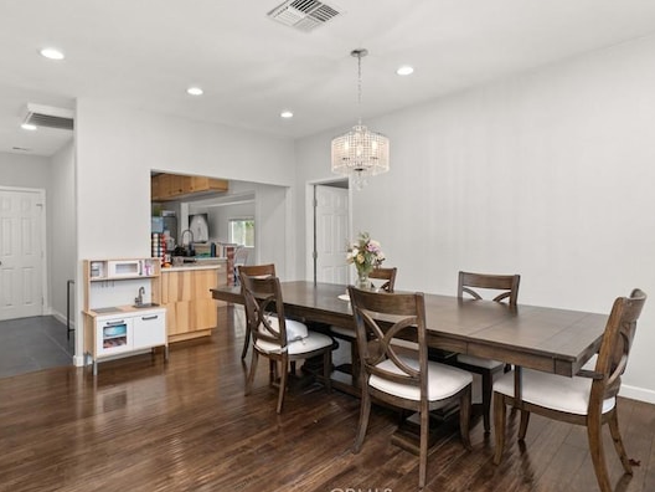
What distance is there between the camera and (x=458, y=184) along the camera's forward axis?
412cm

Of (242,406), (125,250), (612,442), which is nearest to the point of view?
(612,442)

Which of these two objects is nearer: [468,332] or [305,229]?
[468,332]

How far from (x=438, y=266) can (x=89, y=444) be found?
134 inches

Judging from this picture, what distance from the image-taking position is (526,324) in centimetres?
221

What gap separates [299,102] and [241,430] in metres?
3.26

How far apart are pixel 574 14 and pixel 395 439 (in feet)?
9.81

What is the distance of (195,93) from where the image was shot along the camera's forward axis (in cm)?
390

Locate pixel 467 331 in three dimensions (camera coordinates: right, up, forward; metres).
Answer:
(0.72, -0.44, 2.07)

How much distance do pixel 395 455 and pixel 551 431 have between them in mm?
1088

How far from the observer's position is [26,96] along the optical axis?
3.80 metres

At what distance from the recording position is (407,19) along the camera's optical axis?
265cm

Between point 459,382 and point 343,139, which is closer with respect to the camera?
point 459,382

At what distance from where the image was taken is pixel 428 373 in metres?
2.21

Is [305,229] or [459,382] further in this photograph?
[305,229]

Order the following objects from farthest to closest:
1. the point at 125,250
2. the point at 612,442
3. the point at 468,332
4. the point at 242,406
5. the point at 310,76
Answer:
1. the point at 125,250
2. the point at 310,76
3. the point at 242,406
4. the point at 612,442
5. the point at 468,332

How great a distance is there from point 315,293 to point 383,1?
215 centimetres

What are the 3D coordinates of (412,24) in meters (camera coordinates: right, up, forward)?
(0.58, 1.52, 2.71)

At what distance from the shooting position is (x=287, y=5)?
2.43 meters

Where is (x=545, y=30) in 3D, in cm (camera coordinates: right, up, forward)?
(156, 155, 287)

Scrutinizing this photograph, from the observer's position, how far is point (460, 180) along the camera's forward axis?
4.09 metres

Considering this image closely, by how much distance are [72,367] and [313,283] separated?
250cm

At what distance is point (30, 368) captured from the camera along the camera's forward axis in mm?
3729
